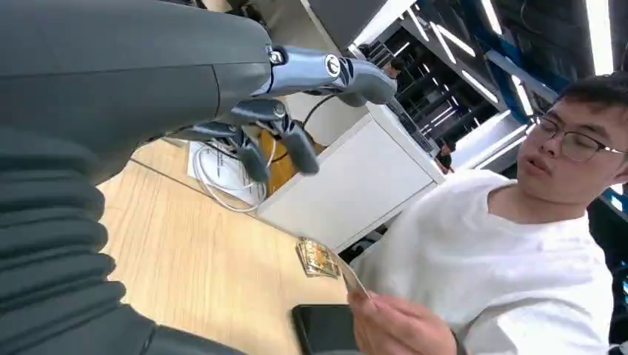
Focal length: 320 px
Between pixel (275, 151) and pixel (112, 197), the nearer to the camera turns out to be pixel (112, 197).
Pixel (112, 197) and pixel (275, 151) sit about thirty-four centimetres from each other.
